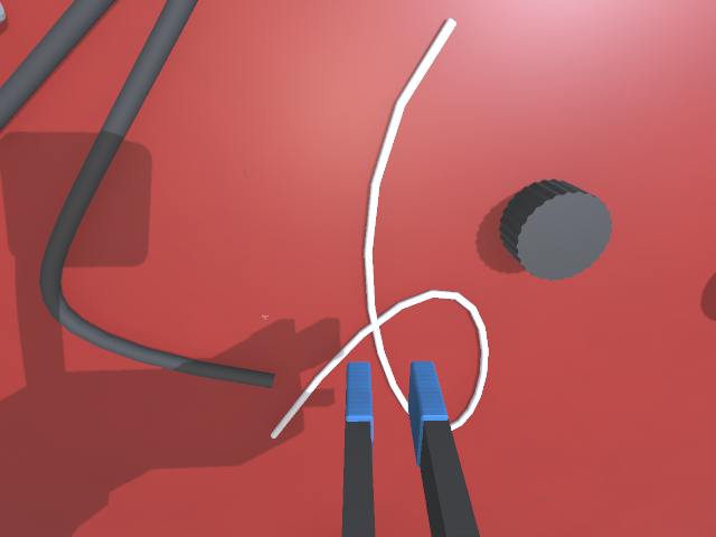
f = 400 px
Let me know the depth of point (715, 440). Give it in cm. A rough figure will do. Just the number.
23
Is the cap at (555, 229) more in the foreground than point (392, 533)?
yes
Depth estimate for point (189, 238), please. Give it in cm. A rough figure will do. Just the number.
16
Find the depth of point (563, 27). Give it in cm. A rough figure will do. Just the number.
13
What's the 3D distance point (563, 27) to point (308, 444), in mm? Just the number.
212
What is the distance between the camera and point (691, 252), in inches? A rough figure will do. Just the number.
7
